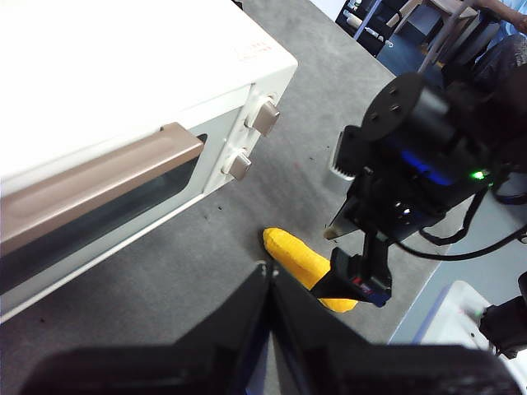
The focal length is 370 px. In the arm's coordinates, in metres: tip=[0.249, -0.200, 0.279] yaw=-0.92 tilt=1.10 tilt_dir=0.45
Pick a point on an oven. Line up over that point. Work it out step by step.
Oven: pixel (91, 74)
Going straight down, the gripper lands: below the picture
Error right in the picture ≈ -0.099 m
Error up in the picture ≈ 0.154 m
Picture right, in the arm's axes = (cos(yaw), sin(yaw)) = (cos(-0.92), sin(-0.92)) = (0.606, -0.796)
Picture up, in the arm's axes = (-sin(yaw), cos(yaw)) = (0.796, 0.606)
Move = error right × picture right + error up × picture up = -0.099 × (0.606, -0.796) + 0.154 × (0.796, 0.606) = (0.063, 0.172) m
Goal = tip + move = (0.249, -0.200) + (0.063, 0.172) = (0.312, -0.028) m
Length of the move = √(0.063² + 0.172²) = 0.183 m
Lined up before moving (within 0.02 m)? 0.183 ≥ 0.02, so no
